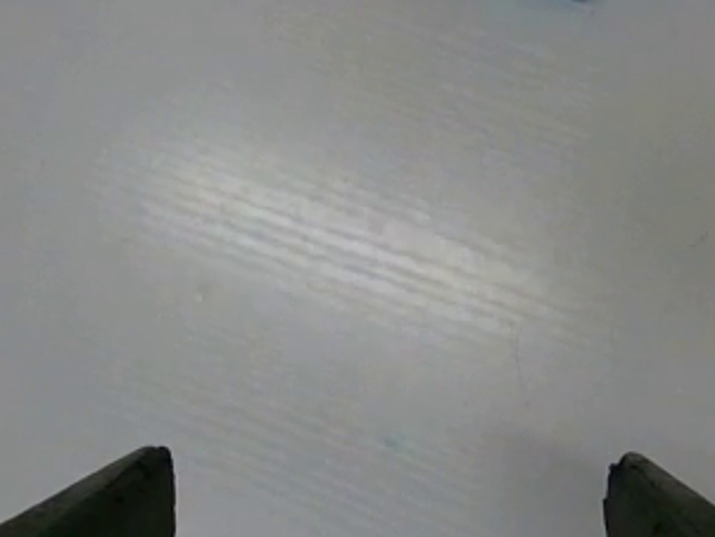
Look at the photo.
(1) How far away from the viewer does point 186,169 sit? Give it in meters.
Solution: about 0.310 m
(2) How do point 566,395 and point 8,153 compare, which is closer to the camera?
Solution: point 566,395
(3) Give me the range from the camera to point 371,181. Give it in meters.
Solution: about 0.288 m
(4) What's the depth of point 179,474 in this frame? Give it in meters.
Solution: about 0.304 m
